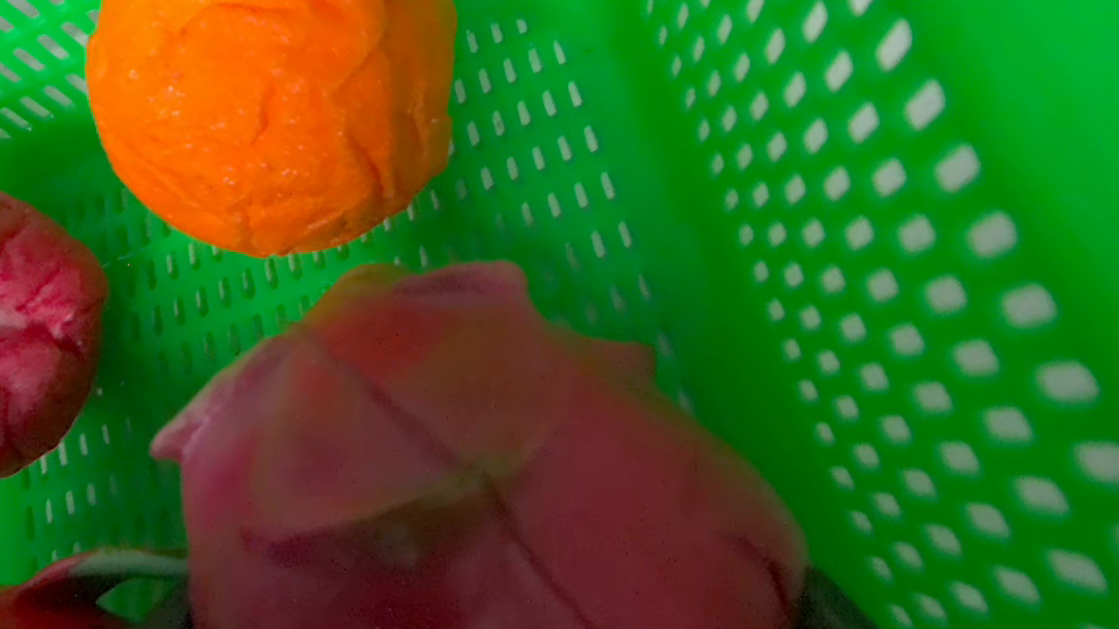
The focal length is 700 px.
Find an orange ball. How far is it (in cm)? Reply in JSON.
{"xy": [270, 49], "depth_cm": 11.2}
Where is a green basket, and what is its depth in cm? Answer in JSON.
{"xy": [890, 130], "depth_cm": 9.2}
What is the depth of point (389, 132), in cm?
12.2
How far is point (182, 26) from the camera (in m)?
0.11
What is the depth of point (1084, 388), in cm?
7.4
